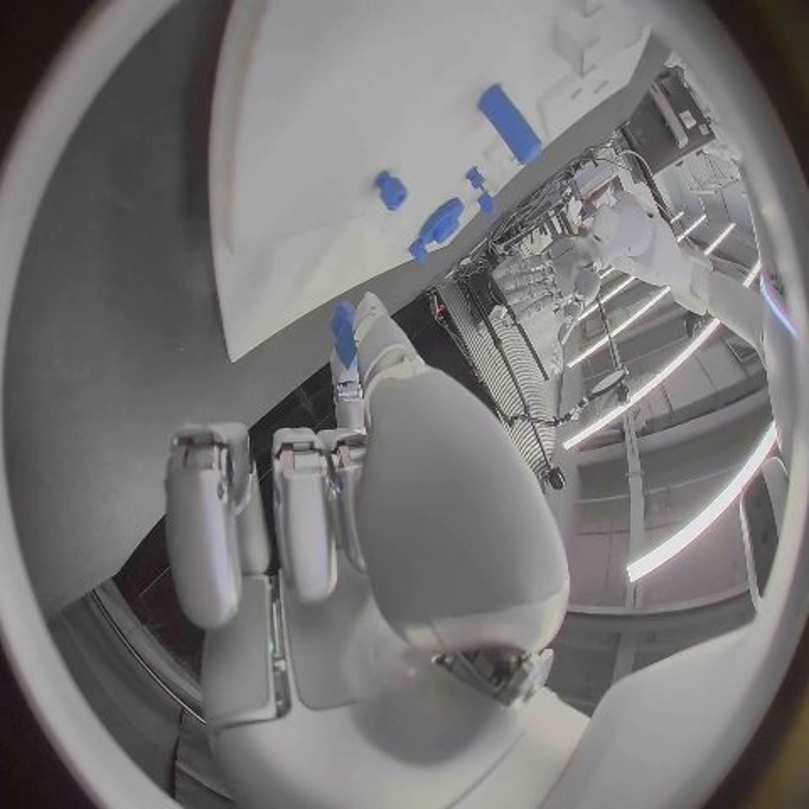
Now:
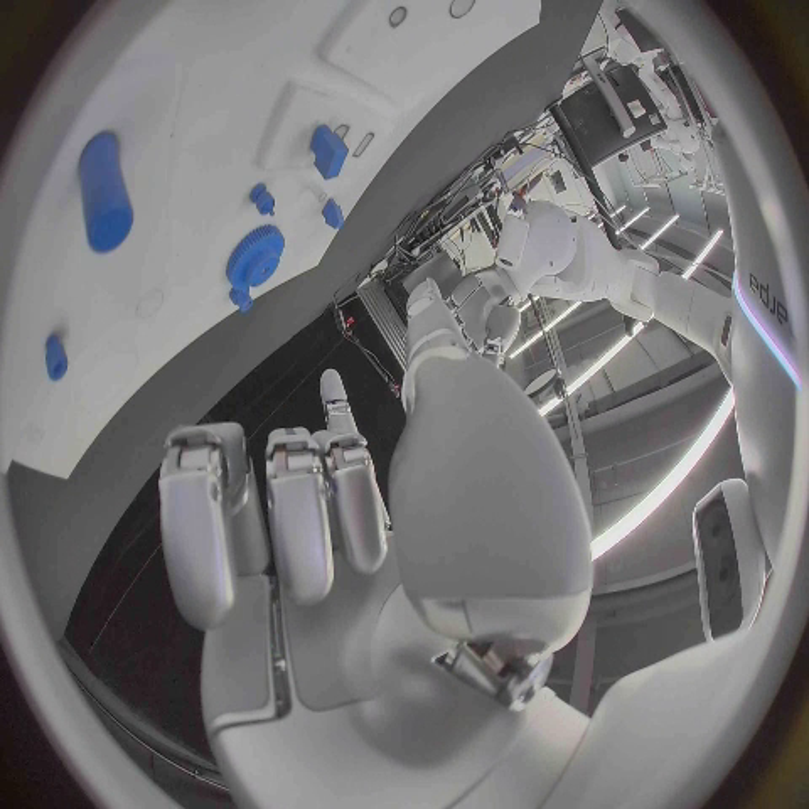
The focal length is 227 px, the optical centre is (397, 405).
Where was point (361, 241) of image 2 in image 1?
[471, 232]
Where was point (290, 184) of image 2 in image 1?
[481, 173]
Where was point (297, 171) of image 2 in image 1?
[488, 161]
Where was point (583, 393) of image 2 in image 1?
[642, 409]
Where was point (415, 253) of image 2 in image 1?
[499, 250]
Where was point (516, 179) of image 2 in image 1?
[587, 187]
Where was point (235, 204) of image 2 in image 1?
[459, 174]
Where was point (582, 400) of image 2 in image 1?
[640, 417]
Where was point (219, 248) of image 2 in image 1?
[434, 202]
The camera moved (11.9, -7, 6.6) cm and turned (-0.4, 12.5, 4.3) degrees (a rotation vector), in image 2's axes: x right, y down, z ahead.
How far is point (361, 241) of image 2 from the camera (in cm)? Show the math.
Match in image 1: (471, 232)
Lens distortion: too large to triangulate
Depth by eye ~ 41.1 cm
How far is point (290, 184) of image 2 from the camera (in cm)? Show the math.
Match in image 1: (481, 173)
Lens distortion: too large to triangulate
Depth by eye ~ 13.7 cm
